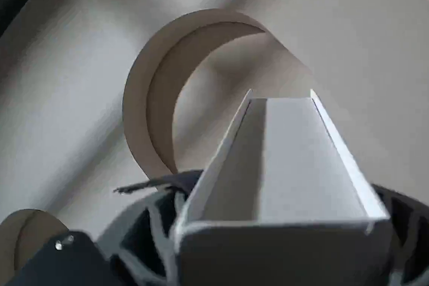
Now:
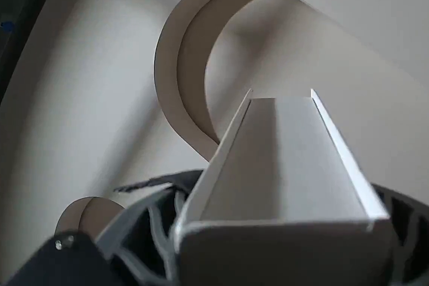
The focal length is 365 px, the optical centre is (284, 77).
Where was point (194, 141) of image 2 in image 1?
[151, 168]
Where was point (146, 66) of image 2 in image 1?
[116, 85]
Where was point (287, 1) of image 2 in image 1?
[270, 45]
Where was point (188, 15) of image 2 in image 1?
[169, 41]
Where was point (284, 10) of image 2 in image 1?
[266, 53]
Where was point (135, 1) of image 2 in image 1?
[118, 18]
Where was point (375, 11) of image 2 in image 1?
[356, 71]
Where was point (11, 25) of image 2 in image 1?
out of view
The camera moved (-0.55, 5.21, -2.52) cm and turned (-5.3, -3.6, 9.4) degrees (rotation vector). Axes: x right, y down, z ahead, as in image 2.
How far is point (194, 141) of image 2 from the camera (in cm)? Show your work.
Match in image 1: (151, 168)
Lens distortion: small
With the camera's turn undone = (151, 168) rotated by (5.3, 3.6, -9.4) degrees = (192, 149)
Shift in y = 149 − 141 = 8 px, too small to triangulate
Depth by eye ≈ 164.8 cm
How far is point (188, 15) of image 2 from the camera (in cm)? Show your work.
Match in image 1: (169, 41)
Lens distortion: small
With the camera's turn undone = (169, 41) rotated by (5.3, 3.6, -9.4) degrees = (186, 25)
Shift in y = 25 − 15 = 10 px
Pixels from centre = 25 − 77 = -52 px
Depth = (focal length × move down − pixels from centre × move ahead) ÷ shift = (365 × 5.21 − (-52) × (-2.52)) ÷ 10 = (1901.65 − 131.04) ÷ 10 = 1770.61 ÷ 10 = 177.1 cm
